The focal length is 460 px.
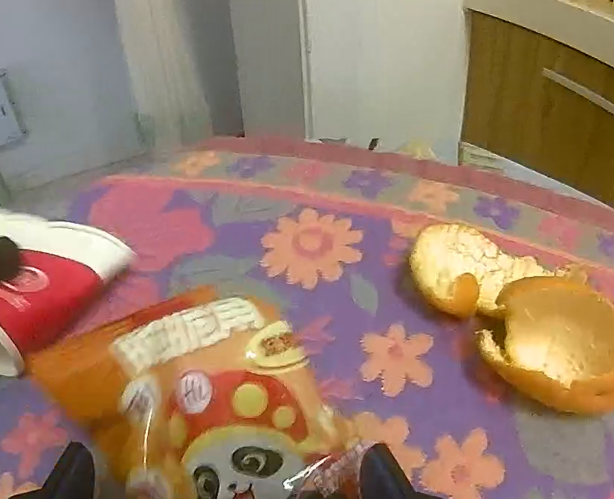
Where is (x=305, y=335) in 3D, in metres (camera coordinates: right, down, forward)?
(0.000, 0.033, 0.177)

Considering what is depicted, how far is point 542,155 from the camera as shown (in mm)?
532

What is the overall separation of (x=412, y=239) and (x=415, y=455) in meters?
0.11

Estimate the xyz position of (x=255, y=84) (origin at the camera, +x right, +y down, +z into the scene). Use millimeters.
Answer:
(-78, -283, 744)

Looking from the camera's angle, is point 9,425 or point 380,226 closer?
point 9,425

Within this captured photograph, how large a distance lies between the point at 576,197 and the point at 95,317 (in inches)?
11.40

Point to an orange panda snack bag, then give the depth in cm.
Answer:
(224,453), 11.1 cm

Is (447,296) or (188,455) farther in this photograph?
(447,296)

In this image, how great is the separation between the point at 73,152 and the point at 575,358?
2036 millimetres

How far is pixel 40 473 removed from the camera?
0.419 ft

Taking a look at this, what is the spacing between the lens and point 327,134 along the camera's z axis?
59.0 centimetres

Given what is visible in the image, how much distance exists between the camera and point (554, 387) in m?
0.13

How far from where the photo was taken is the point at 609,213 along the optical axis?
0.25m

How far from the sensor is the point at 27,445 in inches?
5.37

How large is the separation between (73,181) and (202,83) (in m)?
1.28

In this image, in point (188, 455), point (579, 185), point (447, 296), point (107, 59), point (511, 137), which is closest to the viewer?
point (188, 455)

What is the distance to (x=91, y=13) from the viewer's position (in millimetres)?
1491

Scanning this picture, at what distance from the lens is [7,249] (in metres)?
0.16

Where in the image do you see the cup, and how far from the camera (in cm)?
(40, 295), 16.8 cm
